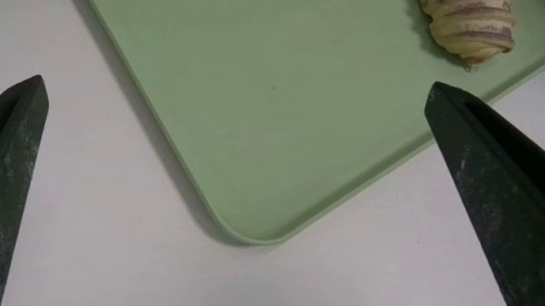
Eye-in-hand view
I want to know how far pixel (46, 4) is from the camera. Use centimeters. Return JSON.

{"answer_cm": 30.6}

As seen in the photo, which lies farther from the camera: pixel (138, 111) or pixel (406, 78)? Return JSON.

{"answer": "pixel (406, 78)"}

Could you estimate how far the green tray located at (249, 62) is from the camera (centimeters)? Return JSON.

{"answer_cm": 34.7}

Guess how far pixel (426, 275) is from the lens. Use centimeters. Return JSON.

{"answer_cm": 35.2}

